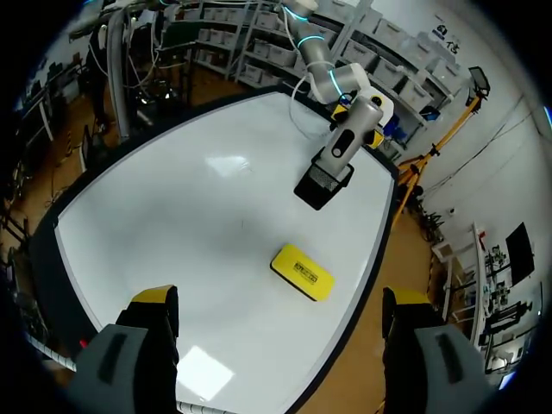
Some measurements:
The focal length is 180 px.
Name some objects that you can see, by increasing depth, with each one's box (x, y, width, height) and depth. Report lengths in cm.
1. yellow whiteboard eraser: [271, 244, 64, 57]; 28.2 cm
2. white desk: [54, 92, 340, 322]; 30.8 cm
3. grey storage bin: [268, 45, 29, 22]; 149.0 cm
4. grey storage bin: [260, 71, 21, 15]; 187.7 cm
5. grey storage bin: [242, 64, 21, 19]; 192.6 cm

